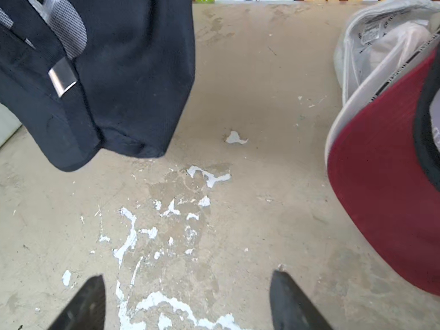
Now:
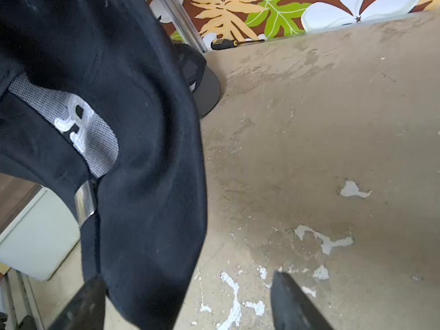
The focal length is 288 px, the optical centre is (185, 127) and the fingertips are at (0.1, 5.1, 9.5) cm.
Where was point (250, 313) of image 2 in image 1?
[145, 238]
